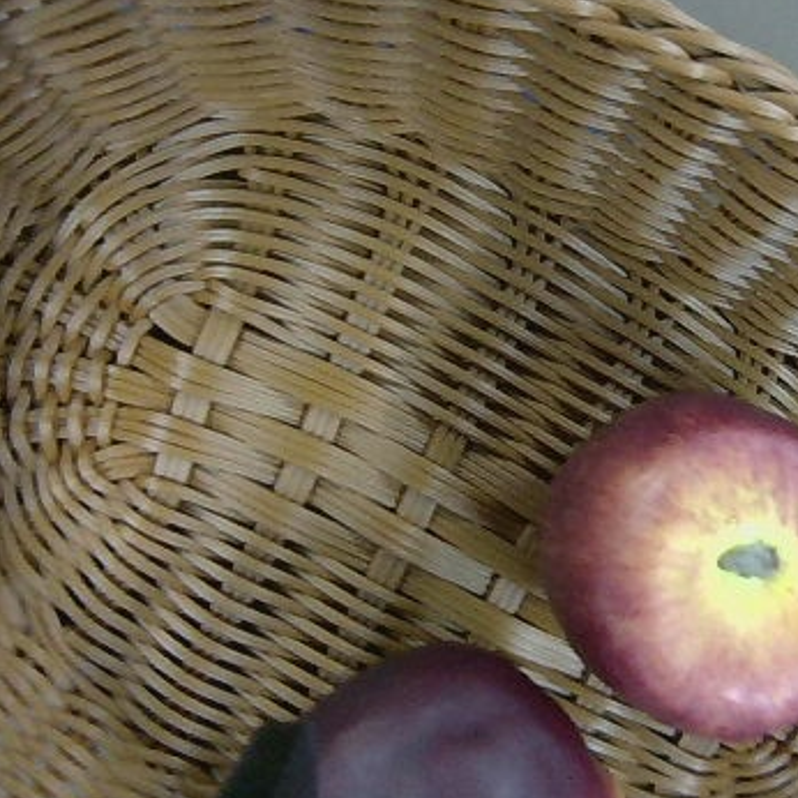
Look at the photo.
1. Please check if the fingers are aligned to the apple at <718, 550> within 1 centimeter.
No.
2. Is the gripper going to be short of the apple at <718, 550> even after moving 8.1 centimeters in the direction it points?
No.
